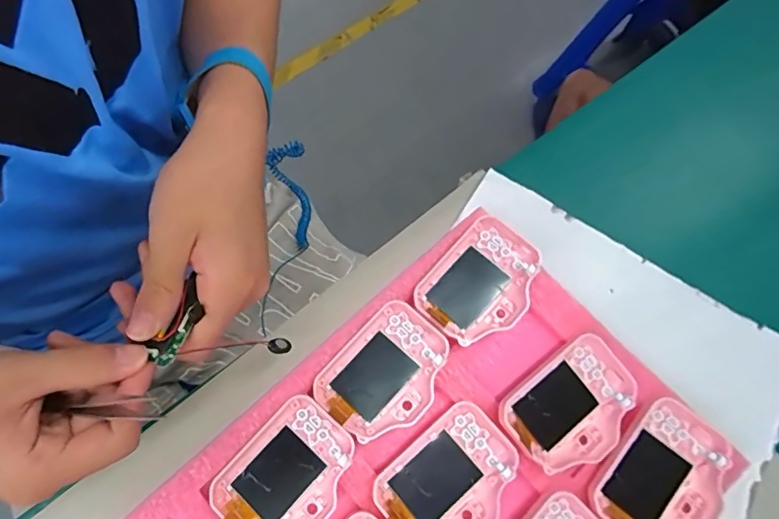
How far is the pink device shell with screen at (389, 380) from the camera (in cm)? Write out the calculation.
Opposite edges: (434, 326), (341, 425)
Actual span ~ 8.5 cm
Span in pixels = sqrt((434 - 341)**2 + (425 - 326)**2) = 136 px
Focal length ~ 490 px
Depth = focal length * actual span / span in pixels = 490 * 8.5 / 136 = 30.6 cm
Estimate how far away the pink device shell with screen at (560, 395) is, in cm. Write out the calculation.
Opposite edges: (522, 449), (623, 364)
Actual span ~ 8.1 cm
Span in pixels = sqrt((623 - 522)**2 + (449 - 364)**2) = 132 px
Depth = focal length * actual span / span in pixels = 490 * 8.1 / 132 = 30.1 cm
